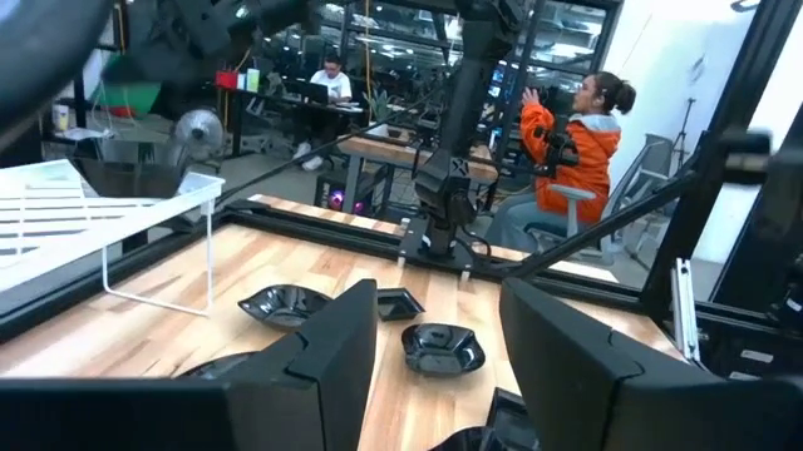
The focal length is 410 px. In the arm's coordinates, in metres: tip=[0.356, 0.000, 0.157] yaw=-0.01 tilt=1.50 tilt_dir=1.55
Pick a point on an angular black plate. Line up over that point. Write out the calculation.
Angular black plate: at (399, 307)
Where the gripper would land: below the image
Error right in the image ≈ 0.009 m
Error up in the image ≈ 0.339 m
Image right, in the arm's axes = (cos(yaw), sin(yaw)) = (cos(-0.01), sin(-0.01)) = (1.000, -0.010)
Image up, in the arm's axes = (-sin(yaw), cos(yaw)) = (0.010, 1.000)
Move = error right × image right + error up × image up = 0.009 × (1.000, -0.010) + 0.339 × (0.010, 1.000) = (0.012, 0.339) m
Target = tip + move = (0.356, 0.000) + (0.012, 0.339) = (0.368, 0.339) m
Distance to move = √(0.012² + 0.339²) = 0.339 m
Lined up to begin with (within 0.02 m)? 0.339 ≥ 0.02, so no
